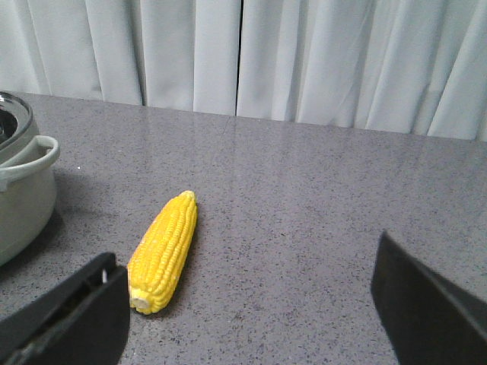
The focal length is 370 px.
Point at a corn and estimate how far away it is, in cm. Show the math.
Position in the image: (154, 268)
Opposite edges: (140, 242), (185, 258)
Size in the image = sqrt((185 - 140)**2 + (258 - 242)**2) = 48 px
Real size ~ 4.8 cm
Depth = focal length * real size / size in the image = 370 * 4.8 / 48 = 37.0 cm
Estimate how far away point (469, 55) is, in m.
0.661
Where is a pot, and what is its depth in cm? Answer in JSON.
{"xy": [27, 152], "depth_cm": 36.9}
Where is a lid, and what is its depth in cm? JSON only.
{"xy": [16, 112], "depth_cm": 41.6}
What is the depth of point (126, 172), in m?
0.571
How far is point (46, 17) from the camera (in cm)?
71.8
